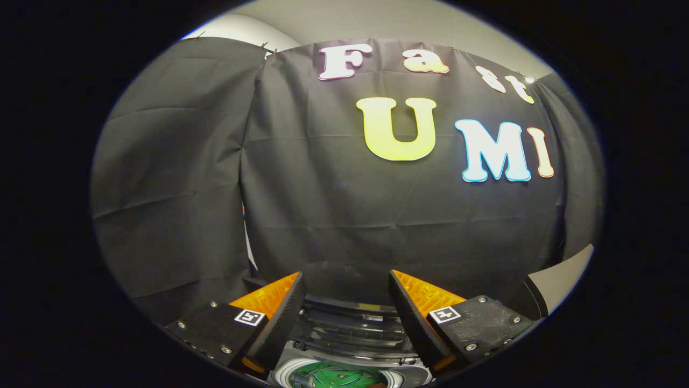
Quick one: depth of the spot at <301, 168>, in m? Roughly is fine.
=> 0.64 meters
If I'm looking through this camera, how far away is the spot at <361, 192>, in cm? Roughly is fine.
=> 65 centimeters
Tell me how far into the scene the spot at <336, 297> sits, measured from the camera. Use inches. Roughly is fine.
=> 25 inches
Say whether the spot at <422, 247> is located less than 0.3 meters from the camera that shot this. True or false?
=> false
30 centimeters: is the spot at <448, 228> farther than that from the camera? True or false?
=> true
